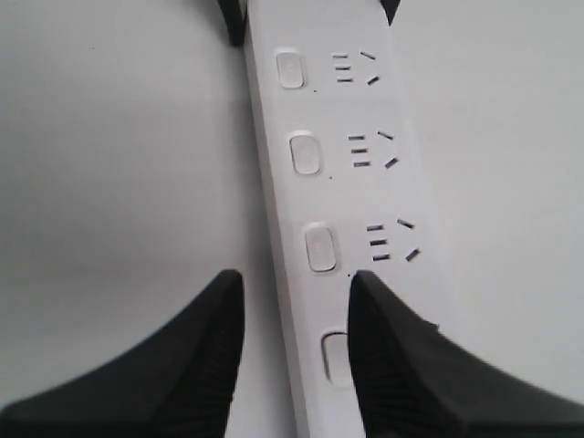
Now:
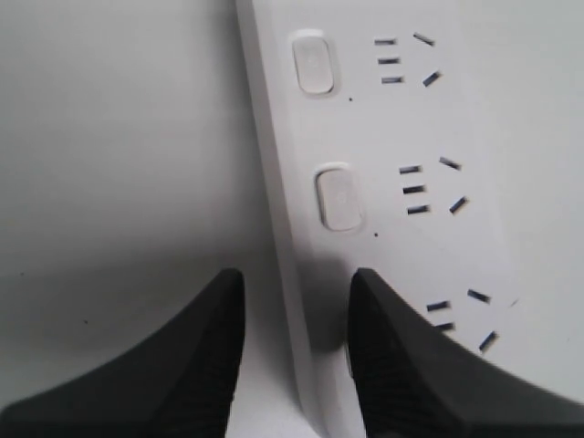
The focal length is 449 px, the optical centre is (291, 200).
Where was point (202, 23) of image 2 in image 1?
[233, 210]
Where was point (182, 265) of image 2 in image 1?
hidden
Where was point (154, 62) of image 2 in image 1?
[197, 242]
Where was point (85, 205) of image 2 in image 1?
hidden
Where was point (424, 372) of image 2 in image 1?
on the gripper
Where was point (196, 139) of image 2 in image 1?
hidden
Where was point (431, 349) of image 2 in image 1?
on the gripper
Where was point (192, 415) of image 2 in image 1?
on the gripper
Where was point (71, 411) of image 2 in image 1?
on the gripper
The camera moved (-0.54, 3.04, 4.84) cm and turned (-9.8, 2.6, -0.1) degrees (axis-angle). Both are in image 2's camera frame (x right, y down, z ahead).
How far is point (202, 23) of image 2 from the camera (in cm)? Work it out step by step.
Match in image 1: (233, 210)
Lens distortion: small
With the camera's turn undone = (233, 210) rotated by (9.8, -2.6, 0.1) degrees = (211, 132)
Disparity in y = 132 - 23 = 109 px
Pixels from centre = 132 - 200 = -68 px
Depth = (focal length * move down - pixels from centre * move ahead) / disparity = (449 * 3.04 - (-68) * 4.84) / 109 = (1364.96 - (-329.12)) / 109 = 1694.08 / 109 = 15.5 cm
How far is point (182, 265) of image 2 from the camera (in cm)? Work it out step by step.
Match in image 1: hidden, so can't triangulate
Depth: about 14.3 cm
